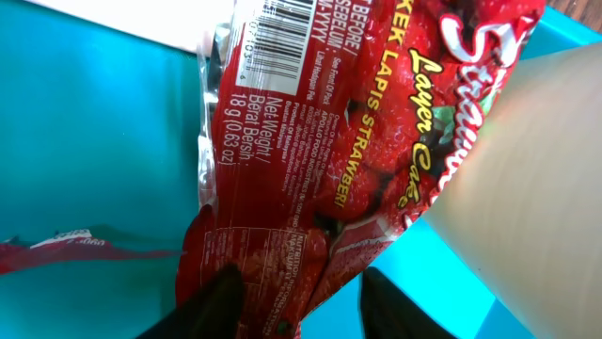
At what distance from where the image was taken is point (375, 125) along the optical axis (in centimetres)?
7.7

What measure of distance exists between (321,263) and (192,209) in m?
0.04

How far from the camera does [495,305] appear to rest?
13.5 cm

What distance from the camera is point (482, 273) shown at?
7.3 centimetres

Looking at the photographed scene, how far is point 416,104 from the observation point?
2.82 inches

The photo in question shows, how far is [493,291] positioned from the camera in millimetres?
72

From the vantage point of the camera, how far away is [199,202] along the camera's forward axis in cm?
8.4

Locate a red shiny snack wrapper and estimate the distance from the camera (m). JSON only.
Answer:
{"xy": [310, 141], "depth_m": 0.078}

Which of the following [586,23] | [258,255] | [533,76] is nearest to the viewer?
[533,76]

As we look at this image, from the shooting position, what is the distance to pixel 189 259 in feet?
0.28

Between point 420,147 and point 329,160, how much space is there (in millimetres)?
22

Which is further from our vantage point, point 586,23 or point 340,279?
point 586,23

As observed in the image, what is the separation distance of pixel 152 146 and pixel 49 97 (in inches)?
1.12

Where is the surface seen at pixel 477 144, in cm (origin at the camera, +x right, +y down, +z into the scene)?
(3.9, -0.6, 6.8)

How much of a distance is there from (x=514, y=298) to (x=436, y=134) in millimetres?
37

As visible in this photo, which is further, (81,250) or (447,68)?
(81,250)

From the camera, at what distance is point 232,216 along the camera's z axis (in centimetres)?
8.2

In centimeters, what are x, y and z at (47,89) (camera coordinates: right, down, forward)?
(-6.8, -2.2, 8.1)
